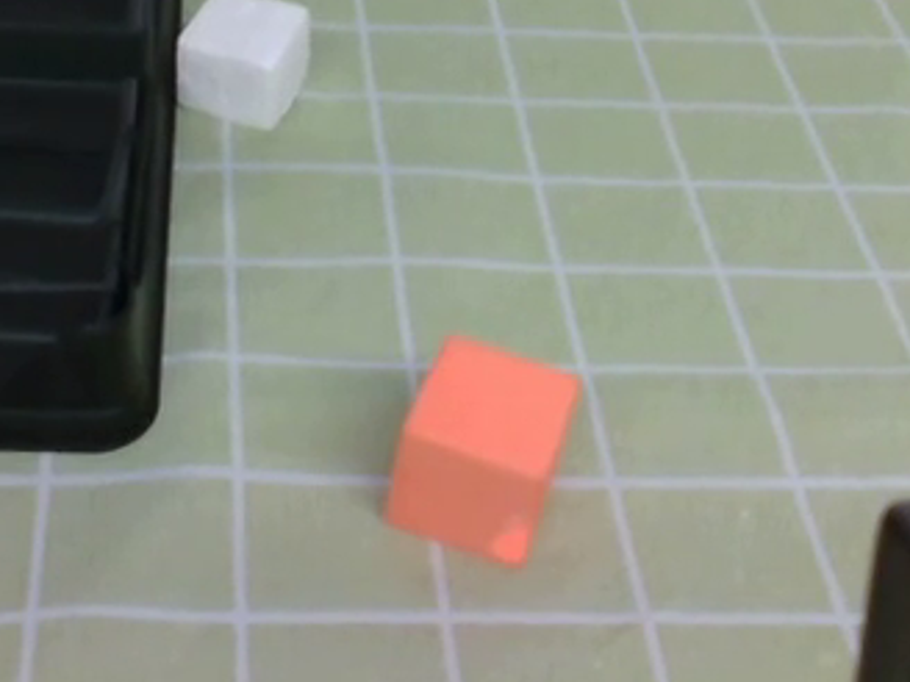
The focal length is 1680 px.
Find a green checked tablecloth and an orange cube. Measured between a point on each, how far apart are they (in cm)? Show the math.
Green checked tablecloth: pixel (775, 109), depth ≈ 54.0 cm
Orange cube: pixel (486, 447), depth ≈ 38.6 cm
Offset across the image ≈ 13.6 cm
Depth offset = 54.0 − 38.6 = 15.4 cm
Straight-line distance = √(offset across the image² + depth offset²) = √(13.6² + 15.4²) = 20.5 cm
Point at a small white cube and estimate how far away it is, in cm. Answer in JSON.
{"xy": [242, 56], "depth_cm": 50.2}
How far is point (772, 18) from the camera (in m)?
0.577
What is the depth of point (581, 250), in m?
0.482
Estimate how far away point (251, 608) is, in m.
0.383
